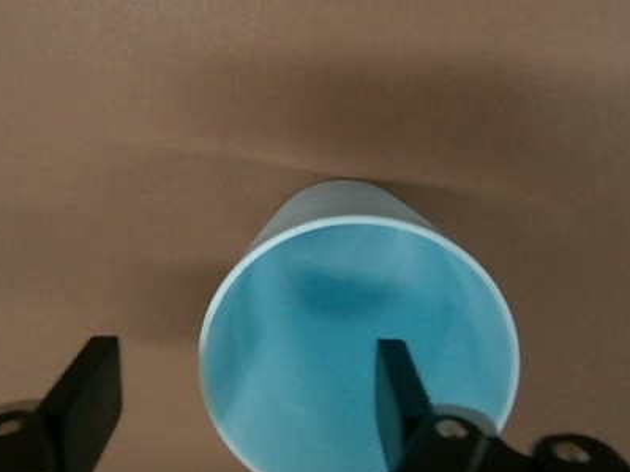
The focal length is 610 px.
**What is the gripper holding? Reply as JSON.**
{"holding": null}

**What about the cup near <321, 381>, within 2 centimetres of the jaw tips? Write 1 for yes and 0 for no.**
0

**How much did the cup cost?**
Can't tell from the photo.

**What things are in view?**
A cup with a blue inside, a brown surface and two black gripper fingers are in view.

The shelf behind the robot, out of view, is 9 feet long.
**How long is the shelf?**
The shelf is 9 feet long.

